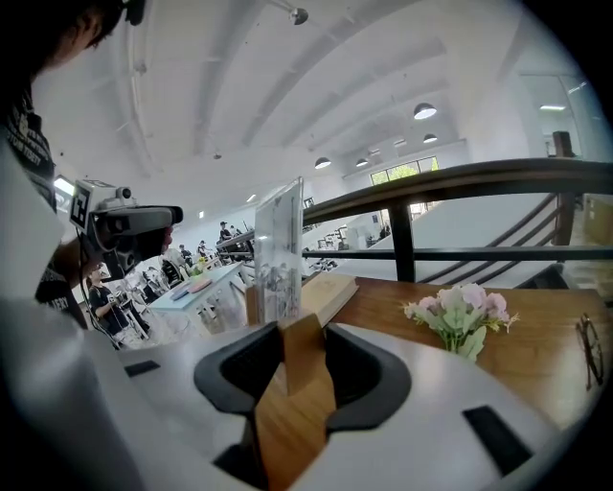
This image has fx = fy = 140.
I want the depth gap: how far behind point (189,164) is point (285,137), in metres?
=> about 1.01 meters
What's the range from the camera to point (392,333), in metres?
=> about 0.25 meters
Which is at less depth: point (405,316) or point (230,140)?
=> point (405,316)
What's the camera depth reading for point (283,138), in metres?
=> about 4.19 meters
